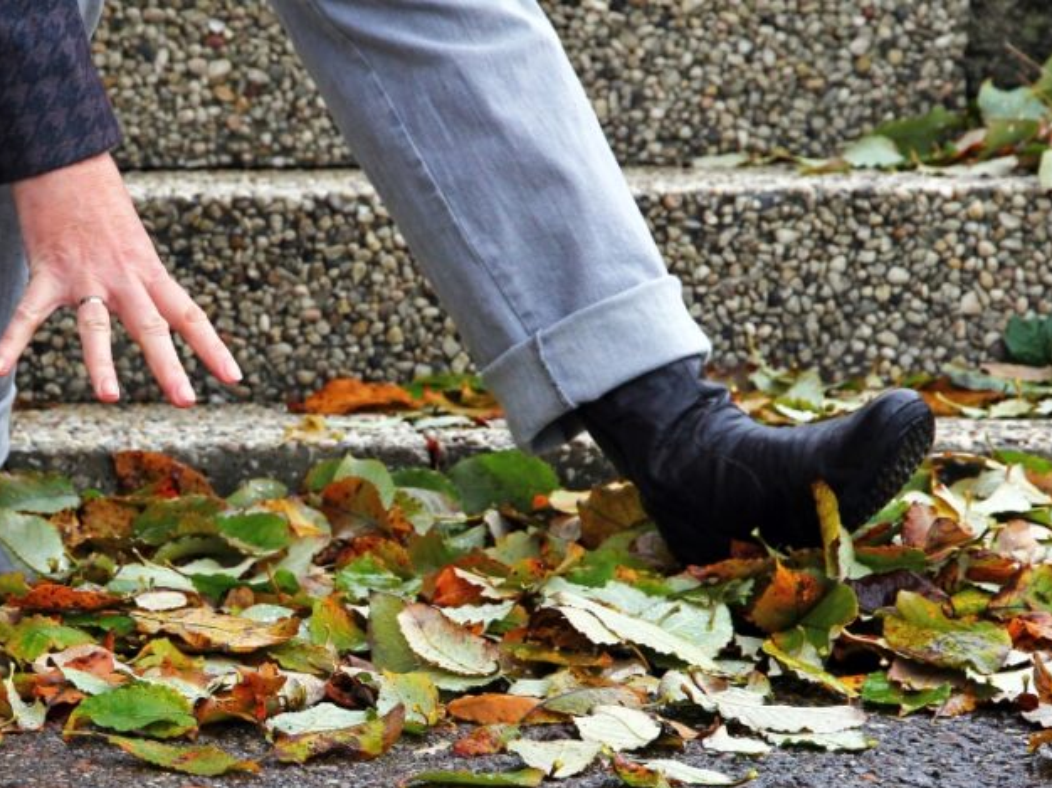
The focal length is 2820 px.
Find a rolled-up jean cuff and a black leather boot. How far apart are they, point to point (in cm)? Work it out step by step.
Rolled-up jean cuff: at (590, 358), depth ≈ 218.7 cm
Black leather boot: at (750, 461), depth ≈ 218.5 cm
Difference across the image ≈ 14.7 cm
Depth difference = 218.7 - 218.5 = 0.2 cm
Straight-line distance = √(difference across the image² + depth difference²) = √(14.7² + 0.2²) = 14.7 cm
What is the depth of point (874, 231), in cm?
280.5
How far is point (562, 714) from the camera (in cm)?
195.3
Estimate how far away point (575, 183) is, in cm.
218.6
